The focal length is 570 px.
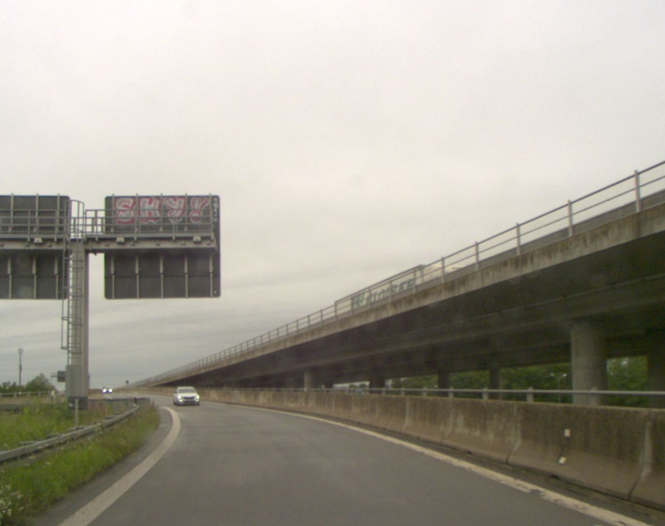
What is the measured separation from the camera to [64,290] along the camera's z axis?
68.9ft

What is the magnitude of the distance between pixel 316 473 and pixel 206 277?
48.8 ft

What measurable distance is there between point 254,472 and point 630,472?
6322 mm

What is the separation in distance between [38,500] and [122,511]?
3.59 feet

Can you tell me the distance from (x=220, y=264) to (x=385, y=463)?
14.4 meters

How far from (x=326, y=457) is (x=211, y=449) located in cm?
345

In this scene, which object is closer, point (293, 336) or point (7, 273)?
point (7, 273)

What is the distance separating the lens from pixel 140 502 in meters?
7.69

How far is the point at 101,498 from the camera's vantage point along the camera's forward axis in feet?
26.1

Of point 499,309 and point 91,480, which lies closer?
point 91,480

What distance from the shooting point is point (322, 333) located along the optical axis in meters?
36.2

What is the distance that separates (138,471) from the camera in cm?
1051

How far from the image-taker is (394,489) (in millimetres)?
8607

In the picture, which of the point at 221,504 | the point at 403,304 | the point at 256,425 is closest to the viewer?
the point at 221,504

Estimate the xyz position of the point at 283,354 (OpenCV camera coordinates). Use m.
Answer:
(-4.45, 8.03, 49.36)

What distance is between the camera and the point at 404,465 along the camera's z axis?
10.9 metres

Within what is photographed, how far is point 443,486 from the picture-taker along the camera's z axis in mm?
8732

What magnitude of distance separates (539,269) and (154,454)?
12978 millimetres

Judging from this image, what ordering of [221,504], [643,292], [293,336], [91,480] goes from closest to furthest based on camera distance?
1. [221,504]
2. [91,480]
3. [643,292]
4. [293,336]

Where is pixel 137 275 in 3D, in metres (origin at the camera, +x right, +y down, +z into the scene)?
(-7.99, 0.52, 23.15)

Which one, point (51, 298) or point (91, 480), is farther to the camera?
point (51, 298)

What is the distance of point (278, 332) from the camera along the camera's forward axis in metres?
45.1

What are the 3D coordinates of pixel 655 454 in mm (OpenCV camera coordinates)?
(3329, 1984, 5881)
